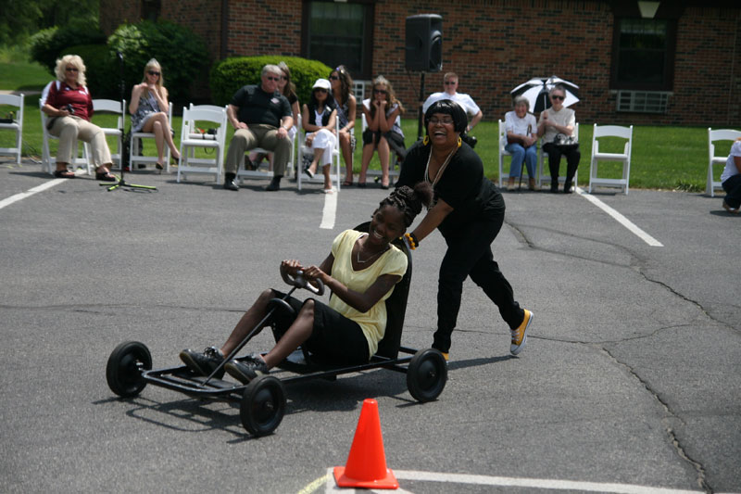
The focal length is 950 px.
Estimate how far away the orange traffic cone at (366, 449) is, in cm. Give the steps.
Edge pixels: (365, 398), (389, 490)
Real size ≈ 42.2 cm
Size in pixels = √((389 − 365)² + (490 − 398)²) = 95 px
Distance from the camera = focal length × real size / size in pixels = 950 × 42.2 / 95 = 422.0 cm
